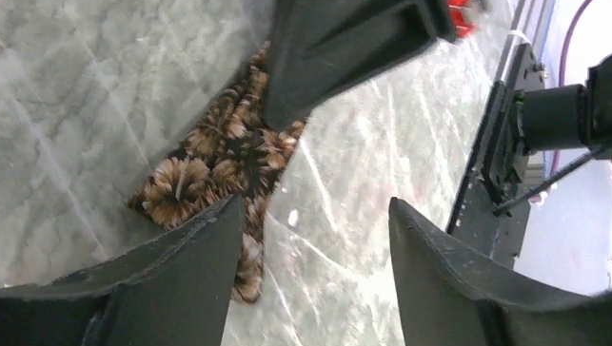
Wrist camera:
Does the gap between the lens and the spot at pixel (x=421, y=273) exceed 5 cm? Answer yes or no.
Yes
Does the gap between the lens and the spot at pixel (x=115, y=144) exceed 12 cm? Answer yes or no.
Yes
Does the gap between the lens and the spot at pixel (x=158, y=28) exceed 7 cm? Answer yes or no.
Yes
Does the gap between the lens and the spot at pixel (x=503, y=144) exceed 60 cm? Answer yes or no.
No
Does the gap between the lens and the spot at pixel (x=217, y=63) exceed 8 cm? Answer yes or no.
Yes
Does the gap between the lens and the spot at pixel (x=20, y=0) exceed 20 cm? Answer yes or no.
No
